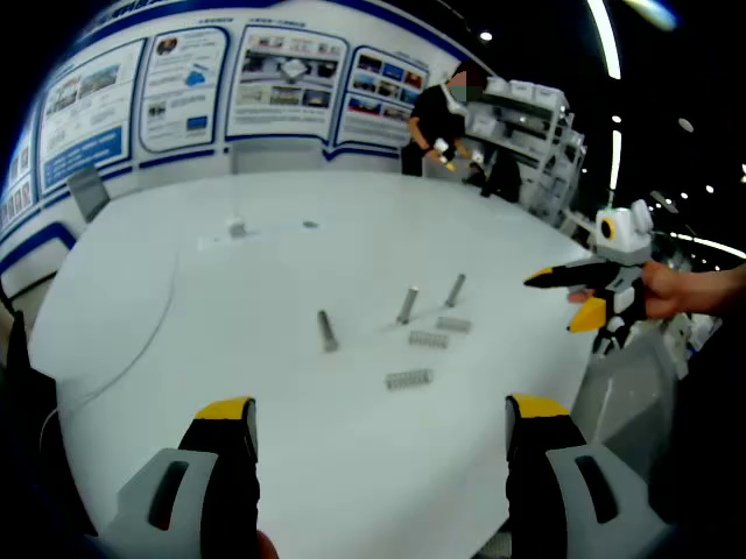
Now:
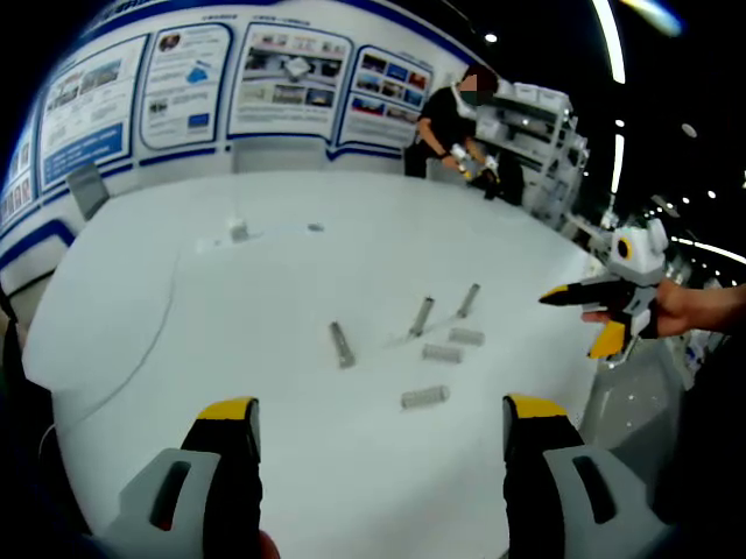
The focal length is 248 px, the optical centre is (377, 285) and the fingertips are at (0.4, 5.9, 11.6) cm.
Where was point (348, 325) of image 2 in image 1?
[335, 313]
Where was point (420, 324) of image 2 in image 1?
[406, 312]
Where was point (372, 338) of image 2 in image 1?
[359, 325]
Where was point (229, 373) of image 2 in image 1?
[224, 363]
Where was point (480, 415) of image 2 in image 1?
[466, 398]
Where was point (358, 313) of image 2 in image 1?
[346, 303]
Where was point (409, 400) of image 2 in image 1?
[394, 380]
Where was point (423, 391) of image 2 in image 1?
[408, 373]
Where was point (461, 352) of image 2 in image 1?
[447, 338]
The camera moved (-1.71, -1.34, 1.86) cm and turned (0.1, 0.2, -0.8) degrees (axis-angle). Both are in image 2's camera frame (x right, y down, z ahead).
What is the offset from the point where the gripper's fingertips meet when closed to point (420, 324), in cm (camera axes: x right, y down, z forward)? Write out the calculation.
Match in image 1: (406, 312)
Lens distortion: small
Corrected for the turn = (406, 312) rotated by (-0.1, -0.2, 0.8) degrees = (405, 313)
Shift in x = 405 - 420 = -15 px
Pixels from centre = 405 - 377 = 28 px
Depth = (focal length · move right - pixels from centre · move ahead) / shift = (248 · (-1.71) - 28 · 1.86) / (-15) = (-424.08 - 52.08) / (-15) = -476.16 / (-15) = 31.7 cm
Right of the camera ≈ 5.6 cm
Down from the camera ≈ 5.1 cm
From the fingertips = (right, down, depth) - fingertips = (5.6, 5.1, 31.7) - (0.4, 5.9, 11.6) = (5.2, -0.8, 20.1) cm
Between the fingers? no
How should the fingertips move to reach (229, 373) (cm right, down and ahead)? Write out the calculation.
Match in image 1: (224, 363)
Lens distortion: too large to triangulate
Estimated depth ≈ 21.1 cm
Right of the camera ≈ -15.4 cm
Down from the camera ≈ 9.1 cm
From the fingertips = (right, down, depth) - fingertips = (-15.4, 9.1, 21.1) - (0.4, 5.9, 11.6) = (-15.8, 3.2, 9.5) cm
Between the fingers? no
